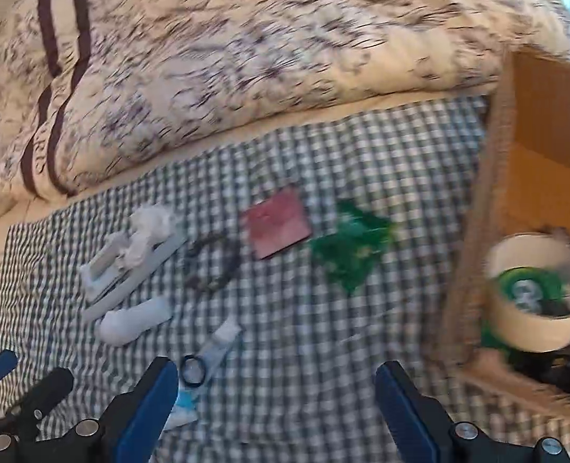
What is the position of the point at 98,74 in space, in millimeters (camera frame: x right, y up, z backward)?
(-387, 348, -553)

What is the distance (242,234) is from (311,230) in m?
0.086

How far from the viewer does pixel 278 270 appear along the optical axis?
0.350m

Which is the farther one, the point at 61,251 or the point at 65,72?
the point at 65,72

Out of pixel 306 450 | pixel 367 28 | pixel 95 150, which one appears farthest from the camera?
pixel 95 150

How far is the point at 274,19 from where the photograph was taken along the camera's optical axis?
1.375 feet

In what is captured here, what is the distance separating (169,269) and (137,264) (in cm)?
4.2

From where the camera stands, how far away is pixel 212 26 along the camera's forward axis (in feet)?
1.552

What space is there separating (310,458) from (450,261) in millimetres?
238

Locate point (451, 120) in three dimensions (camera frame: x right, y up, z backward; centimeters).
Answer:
(20.3, 14.2, -34.8)

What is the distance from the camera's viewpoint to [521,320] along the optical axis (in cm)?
15.2

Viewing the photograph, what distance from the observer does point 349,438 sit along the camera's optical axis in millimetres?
259

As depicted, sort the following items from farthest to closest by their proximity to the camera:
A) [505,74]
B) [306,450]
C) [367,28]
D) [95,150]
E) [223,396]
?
1. [95,150]
2. [367,28]
3. [223,396]
4. [306,450]
5. [505,74]

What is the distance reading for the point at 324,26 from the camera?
380 millimetres

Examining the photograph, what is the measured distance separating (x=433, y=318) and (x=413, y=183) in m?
0.146

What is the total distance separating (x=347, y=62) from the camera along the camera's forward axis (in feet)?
1.197

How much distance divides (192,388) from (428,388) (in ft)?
0.826

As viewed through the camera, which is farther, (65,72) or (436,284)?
(65,72)

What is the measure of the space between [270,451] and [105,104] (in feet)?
1.971

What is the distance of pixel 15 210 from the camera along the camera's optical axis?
2.100 ft

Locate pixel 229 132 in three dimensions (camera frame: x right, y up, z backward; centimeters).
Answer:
(-7.9, 14.6, -45.3)

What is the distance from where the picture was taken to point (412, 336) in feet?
0.911

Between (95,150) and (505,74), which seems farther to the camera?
(95,150)
